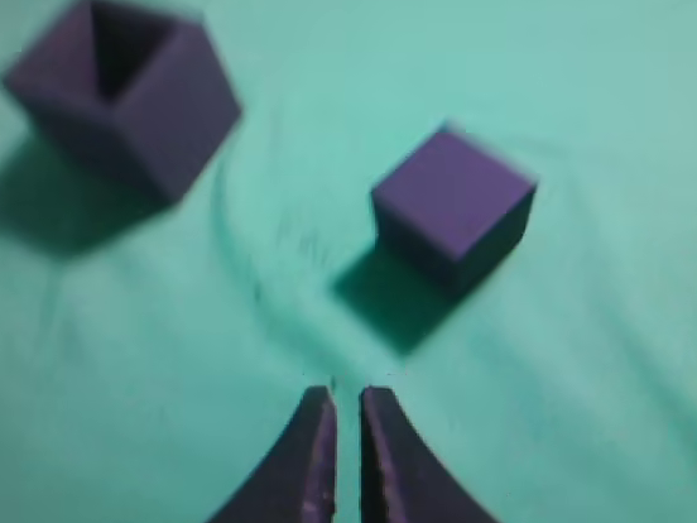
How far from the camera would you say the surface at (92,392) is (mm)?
Around 314mm.
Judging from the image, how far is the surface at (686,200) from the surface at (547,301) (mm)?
Around 95mm.
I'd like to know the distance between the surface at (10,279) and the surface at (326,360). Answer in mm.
Around 188mm.
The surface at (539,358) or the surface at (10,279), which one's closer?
The surface at (539,358).
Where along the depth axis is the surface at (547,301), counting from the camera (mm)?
Around 309mm.
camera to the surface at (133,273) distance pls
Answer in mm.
Around 341mm.
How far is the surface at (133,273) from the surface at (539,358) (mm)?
Around 217mm.
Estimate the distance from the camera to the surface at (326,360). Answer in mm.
Around 307mm.
